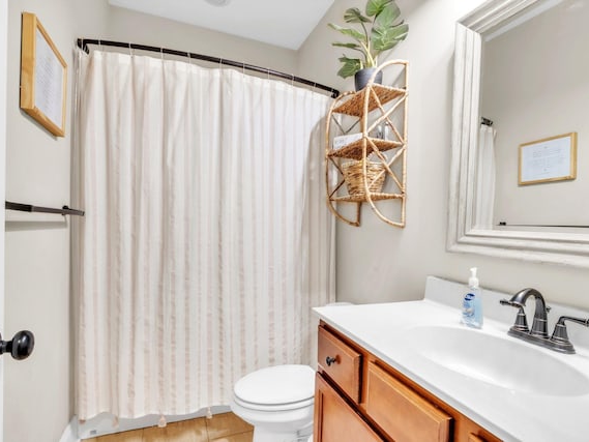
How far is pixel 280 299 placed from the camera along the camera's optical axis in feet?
5.85

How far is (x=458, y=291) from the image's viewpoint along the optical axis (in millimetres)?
1072

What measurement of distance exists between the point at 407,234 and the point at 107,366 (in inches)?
63.4

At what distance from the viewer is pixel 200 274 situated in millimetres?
1599

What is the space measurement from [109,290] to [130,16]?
1.87 m

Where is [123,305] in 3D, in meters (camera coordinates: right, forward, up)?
(-0.86, 1.48, -0.43)

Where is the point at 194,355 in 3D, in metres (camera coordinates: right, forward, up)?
(-0.55, 1.60, -0.73)

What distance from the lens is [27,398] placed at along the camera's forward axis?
1026mm

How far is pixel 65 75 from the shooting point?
4.15 feet

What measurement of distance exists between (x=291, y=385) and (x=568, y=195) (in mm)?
1260

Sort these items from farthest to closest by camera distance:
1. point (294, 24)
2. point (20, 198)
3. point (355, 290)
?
point (294, 24) > point (355, 290) > point (20, 198)

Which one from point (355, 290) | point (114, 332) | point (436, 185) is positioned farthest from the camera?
point (355, 290)

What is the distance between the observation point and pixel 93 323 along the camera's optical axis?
1.43m

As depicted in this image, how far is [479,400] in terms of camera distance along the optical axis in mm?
529

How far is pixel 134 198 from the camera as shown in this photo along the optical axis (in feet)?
4.92

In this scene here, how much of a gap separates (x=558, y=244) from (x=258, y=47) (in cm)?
238

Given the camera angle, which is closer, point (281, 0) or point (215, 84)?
point (215, 84)

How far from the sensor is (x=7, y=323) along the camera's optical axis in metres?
0.88

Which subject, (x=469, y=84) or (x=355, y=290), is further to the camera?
(x=355, y=290)

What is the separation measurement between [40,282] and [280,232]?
1108 millimetres

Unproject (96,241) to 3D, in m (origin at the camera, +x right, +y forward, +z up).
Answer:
(-0.96, 1.43, -0.10)

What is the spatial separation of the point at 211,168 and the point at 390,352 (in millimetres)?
1286

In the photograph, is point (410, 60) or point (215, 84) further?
point (215, 84)
